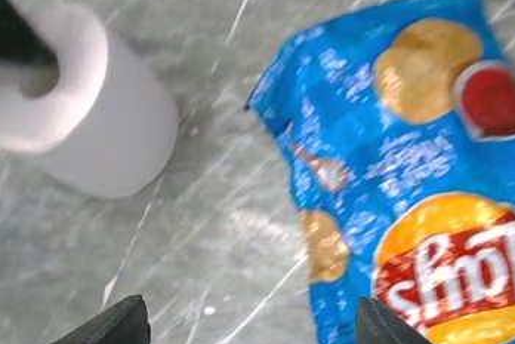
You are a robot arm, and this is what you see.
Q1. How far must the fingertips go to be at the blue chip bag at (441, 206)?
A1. 0.224 m.

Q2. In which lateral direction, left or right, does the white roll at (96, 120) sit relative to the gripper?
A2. Left.

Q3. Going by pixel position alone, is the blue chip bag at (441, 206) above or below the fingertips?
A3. Above.

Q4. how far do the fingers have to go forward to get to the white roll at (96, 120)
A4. 0.217 m.

